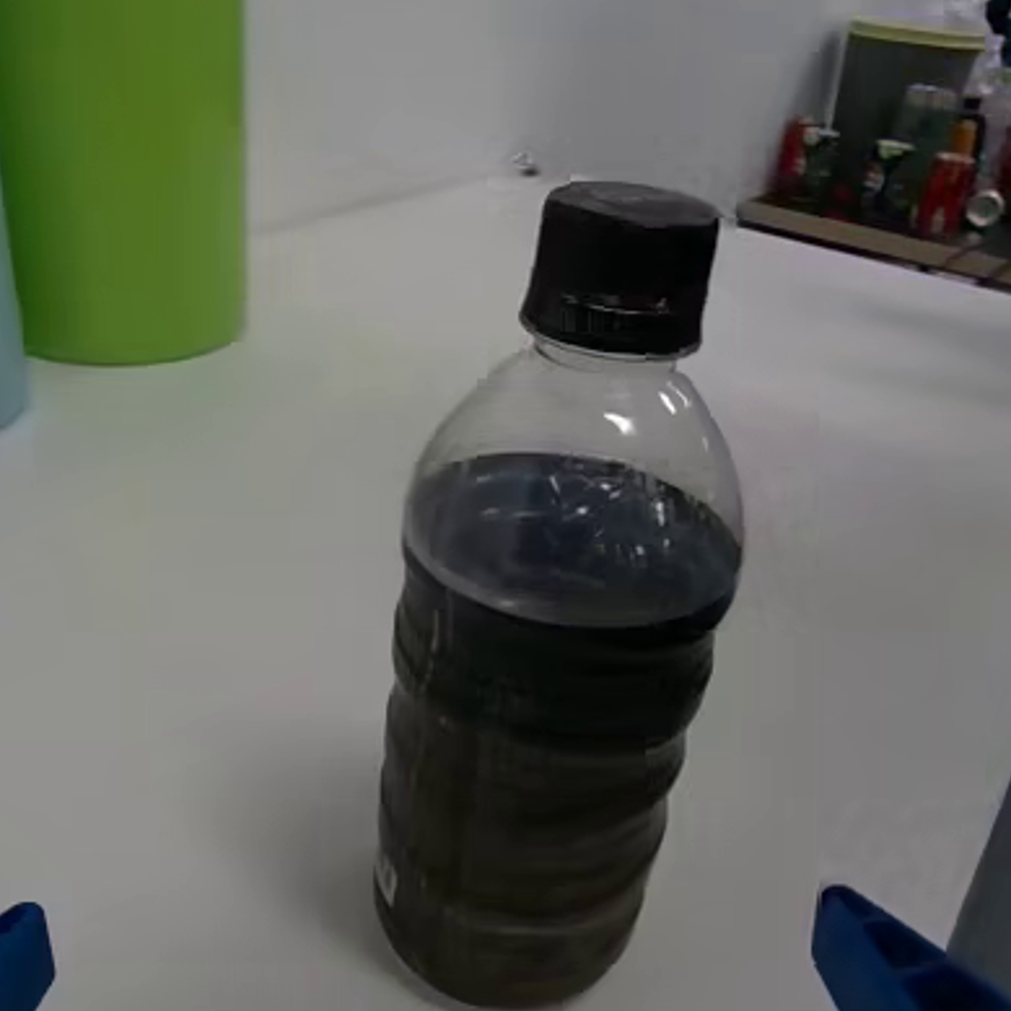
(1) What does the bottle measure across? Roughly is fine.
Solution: It's about 63 mm across.
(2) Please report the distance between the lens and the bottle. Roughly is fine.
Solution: About 186 mm from the camera.
